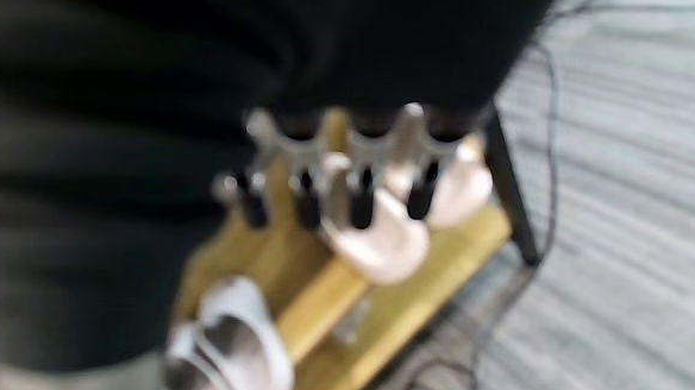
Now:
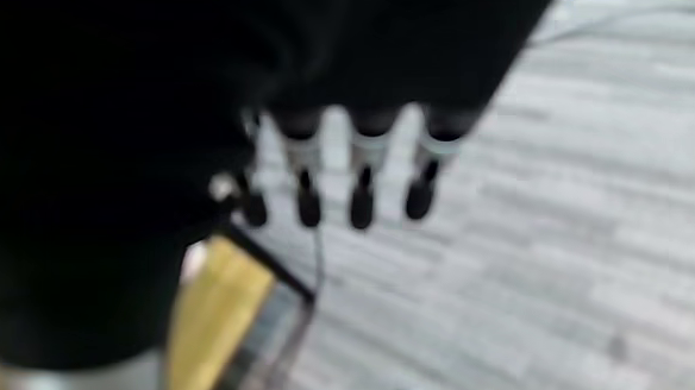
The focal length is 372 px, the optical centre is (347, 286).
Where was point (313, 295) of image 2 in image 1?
[537, 260]
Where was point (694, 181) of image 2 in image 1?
out of view
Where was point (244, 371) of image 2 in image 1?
[445, 320]
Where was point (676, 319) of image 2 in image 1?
out of view
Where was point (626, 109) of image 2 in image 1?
out of view
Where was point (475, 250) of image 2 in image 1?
out of view
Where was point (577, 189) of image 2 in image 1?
out of view
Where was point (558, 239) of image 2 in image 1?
out of view
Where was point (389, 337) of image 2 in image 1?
[630, 322]
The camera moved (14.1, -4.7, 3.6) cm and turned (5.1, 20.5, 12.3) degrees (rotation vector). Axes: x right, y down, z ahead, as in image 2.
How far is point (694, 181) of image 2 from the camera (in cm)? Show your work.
In image 1: out of view, so can't triangulate
Depth by eye ≈ 59.7 cm
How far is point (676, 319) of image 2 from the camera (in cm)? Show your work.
In image 1: out of view, so can't triangulate
Depth by eye ≈ 53.4 cm
